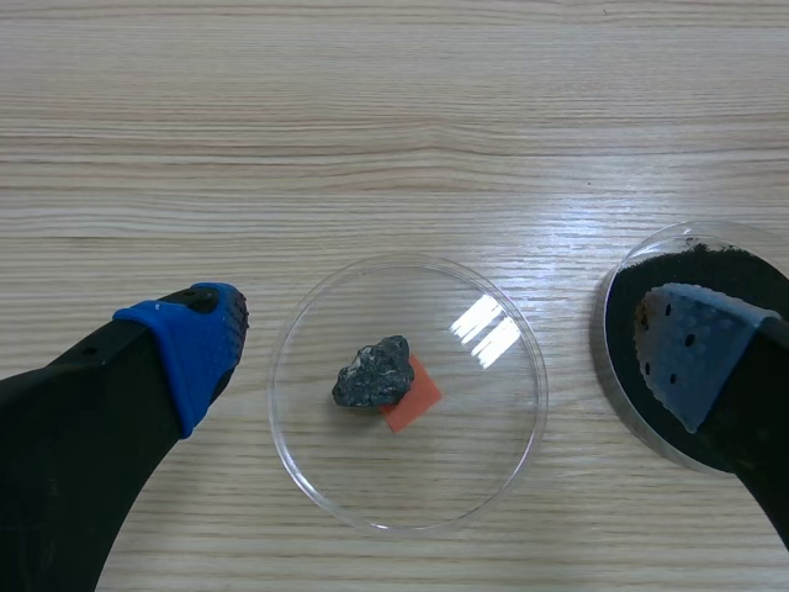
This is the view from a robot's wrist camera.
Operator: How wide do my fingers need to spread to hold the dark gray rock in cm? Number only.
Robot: 2.6
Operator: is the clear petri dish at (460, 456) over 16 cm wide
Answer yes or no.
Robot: no
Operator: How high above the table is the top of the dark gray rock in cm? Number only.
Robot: 1.8
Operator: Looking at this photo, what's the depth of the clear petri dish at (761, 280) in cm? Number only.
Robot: 18.8
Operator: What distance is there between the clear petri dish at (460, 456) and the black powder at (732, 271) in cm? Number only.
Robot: 13.0
